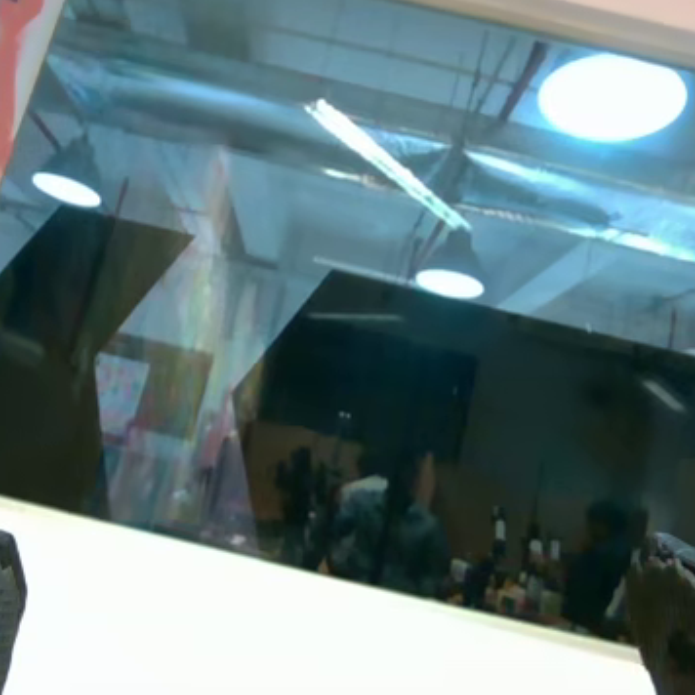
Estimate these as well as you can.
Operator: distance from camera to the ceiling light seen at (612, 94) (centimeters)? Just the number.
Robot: 97.5
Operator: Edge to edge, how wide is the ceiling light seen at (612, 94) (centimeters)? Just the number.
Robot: 14.4
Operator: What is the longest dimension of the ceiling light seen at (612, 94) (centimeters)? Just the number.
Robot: 22.2
